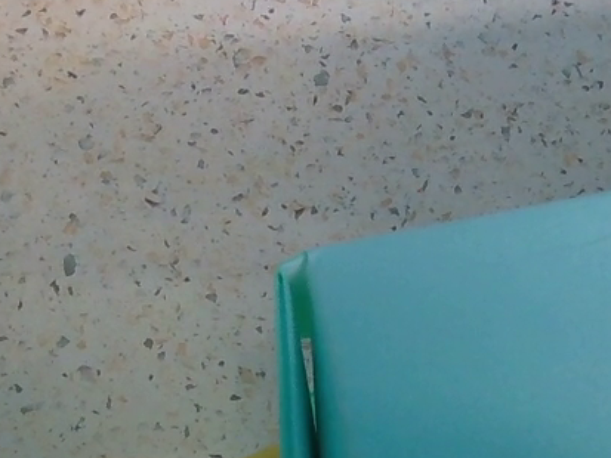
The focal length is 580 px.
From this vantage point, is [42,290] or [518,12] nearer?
[42,290]

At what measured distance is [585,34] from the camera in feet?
0.56

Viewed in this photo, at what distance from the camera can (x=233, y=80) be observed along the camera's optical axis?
165mm

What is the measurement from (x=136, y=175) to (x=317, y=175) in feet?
0.16

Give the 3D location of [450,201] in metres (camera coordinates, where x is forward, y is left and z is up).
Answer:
(0.159, -0.040, 0.007)

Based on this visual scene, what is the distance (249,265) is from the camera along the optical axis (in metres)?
0.15

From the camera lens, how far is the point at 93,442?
0.465ft

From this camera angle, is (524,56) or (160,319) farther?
(524,56)

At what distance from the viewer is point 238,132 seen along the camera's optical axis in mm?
162

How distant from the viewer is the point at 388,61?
168mm

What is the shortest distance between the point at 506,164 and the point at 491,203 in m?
0.01

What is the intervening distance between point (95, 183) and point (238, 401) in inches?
2.73

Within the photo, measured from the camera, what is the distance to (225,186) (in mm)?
158

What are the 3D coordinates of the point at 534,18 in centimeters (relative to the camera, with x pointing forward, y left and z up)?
(17.3, -6.8, 6.3)

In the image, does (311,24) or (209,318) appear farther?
(311,24)

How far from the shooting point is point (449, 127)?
0.538 ft

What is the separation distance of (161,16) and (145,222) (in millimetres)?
60

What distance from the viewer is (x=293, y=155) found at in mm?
161

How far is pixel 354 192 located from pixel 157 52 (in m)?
0.07

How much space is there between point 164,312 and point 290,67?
0.252 ft

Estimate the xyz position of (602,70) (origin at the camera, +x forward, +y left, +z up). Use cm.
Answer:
(16.9, -8.8, 4.7)
